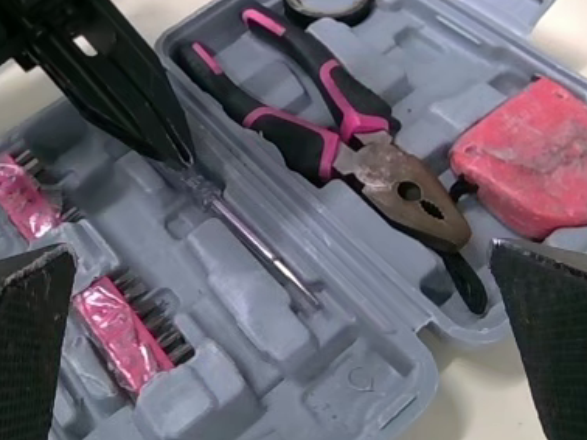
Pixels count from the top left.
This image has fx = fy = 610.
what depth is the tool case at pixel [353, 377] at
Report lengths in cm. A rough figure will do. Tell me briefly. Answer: The depth is 21 centimetres.
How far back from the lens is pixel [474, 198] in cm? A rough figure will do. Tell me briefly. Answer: Around 24 centimetres.
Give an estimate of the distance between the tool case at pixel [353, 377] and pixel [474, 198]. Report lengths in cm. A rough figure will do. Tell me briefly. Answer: approx 9 centimetres
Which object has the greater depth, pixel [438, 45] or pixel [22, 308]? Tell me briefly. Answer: Pixel [438, 45] is more distant.
